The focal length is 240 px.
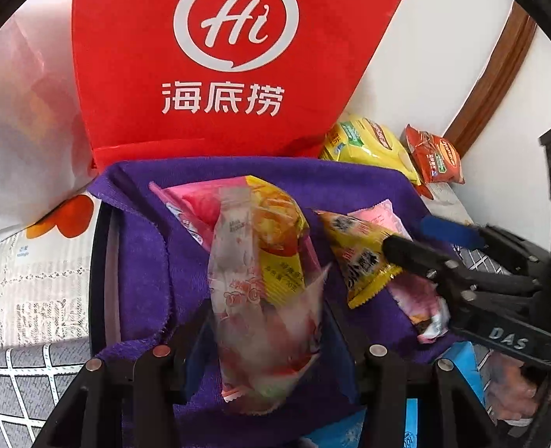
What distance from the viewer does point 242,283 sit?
0.328 feet

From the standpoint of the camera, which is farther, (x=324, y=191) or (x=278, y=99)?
(x=324, y=191)

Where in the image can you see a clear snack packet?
[262,312]

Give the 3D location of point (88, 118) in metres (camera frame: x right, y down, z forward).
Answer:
(-0.140, -0.084, 0.128)

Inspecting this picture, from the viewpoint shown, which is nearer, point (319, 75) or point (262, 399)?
point (262, 399)

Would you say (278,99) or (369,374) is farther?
(278,99)

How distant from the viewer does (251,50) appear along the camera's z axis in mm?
136

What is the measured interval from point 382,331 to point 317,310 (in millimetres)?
106

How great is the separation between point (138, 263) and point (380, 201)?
0.846 ft

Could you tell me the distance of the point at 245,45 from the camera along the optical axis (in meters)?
0.132

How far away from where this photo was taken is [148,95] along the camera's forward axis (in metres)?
0.139

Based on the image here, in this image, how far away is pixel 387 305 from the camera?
0.609 feet

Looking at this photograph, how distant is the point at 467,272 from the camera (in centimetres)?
8.9

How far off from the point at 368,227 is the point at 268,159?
10.6 centimetres

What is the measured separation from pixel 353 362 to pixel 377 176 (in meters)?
0.241

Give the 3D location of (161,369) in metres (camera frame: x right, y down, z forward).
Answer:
(-0.037, 0.046, 0.061)

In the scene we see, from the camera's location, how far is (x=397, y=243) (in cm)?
13.1

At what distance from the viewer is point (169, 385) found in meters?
0.058
